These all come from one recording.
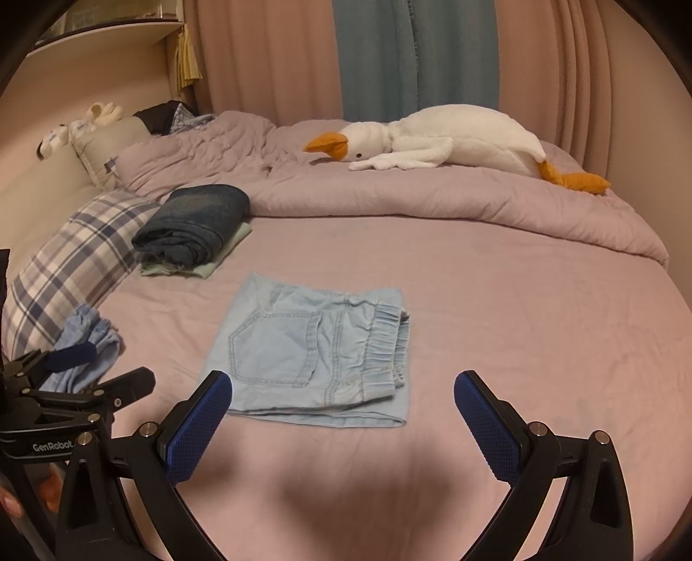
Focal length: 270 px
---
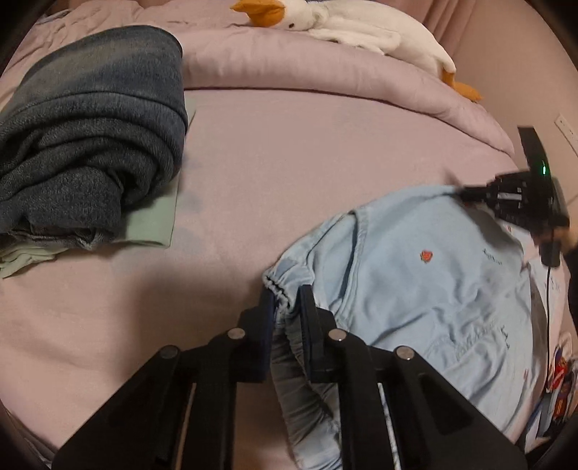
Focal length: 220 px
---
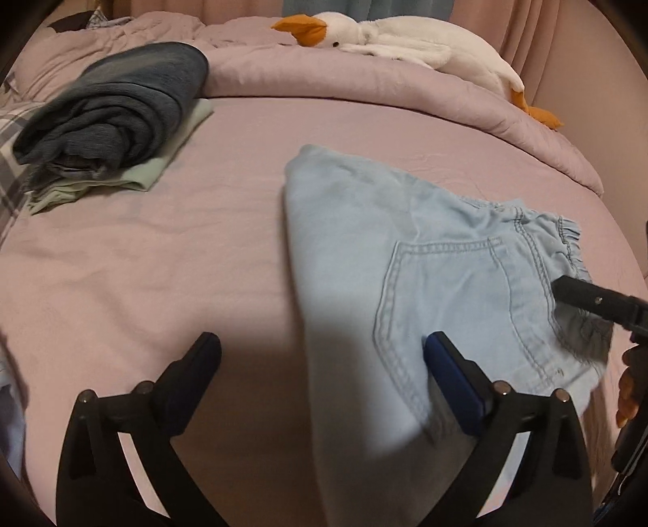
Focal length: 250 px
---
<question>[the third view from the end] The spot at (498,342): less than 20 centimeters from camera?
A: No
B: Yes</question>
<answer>A</answer>
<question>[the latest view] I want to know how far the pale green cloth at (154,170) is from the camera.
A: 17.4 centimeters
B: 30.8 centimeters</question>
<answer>A</answer>
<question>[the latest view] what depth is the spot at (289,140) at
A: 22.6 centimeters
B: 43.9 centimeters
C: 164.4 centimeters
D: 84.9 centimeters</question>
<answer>A</answer>
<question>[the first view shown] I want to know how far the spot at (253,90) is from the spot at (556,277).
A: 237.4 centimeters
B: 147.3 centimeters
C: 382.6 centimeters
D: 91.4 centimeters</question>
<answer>B</answer>
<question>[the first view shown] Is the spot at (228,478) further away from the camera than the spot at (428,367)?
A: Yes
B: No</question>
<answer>B</answer>
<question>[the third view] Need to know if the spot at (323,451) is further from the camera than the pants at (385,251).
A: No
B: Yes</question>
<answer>A</answer>
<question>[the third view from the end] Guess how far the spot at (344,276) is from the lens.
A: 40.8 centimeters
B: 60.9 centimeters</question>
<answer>A</answer>
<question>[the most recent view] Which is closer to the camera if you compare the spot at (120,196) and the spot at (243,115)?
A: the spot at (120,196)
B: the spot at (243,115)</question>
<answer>A</answer>
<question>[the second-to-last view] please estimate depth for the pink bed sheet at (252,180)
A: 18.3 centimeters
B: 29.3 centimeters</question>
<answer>A</answer>
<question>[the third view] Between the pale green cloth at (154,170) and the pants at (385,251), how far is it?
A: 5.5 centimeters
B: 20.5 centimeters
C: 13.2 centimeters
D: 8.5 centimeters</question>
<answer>B</answer>
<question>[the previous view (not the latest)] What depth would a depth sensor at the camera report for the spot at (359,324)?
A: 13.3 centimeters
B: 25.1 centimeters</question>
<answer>A</answer>
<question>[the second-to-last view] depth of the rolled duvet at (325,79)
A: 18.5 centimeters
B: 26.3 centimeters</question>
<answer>B</answer>
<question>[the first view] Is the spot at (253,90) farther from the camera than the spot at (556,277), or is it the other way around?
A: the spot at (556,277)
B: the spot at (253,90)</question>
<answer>B</answer>
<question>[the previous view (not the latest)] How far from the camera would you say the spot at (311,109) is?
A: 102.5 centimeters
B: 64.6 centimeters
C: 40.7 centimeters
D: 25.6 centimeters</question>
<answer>D</answer>
